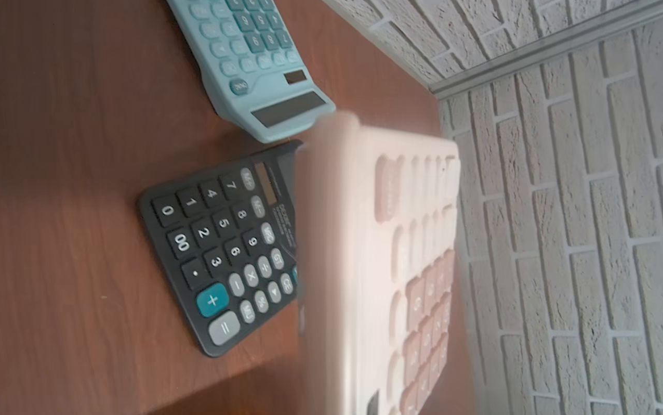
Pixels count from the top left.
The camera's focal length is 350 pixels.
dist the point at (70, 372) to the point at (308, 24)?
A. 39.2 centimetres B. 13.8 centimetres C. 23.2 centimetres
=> A.
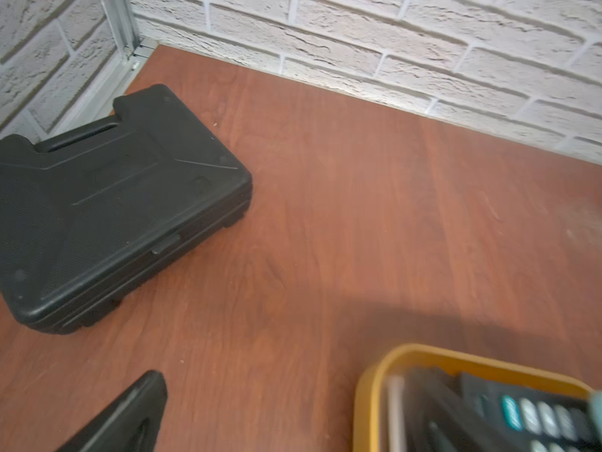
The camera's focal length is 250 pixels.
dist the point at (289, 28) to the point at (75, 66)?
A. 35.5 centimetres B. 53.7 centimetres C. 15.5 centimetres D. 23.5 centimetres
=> A.
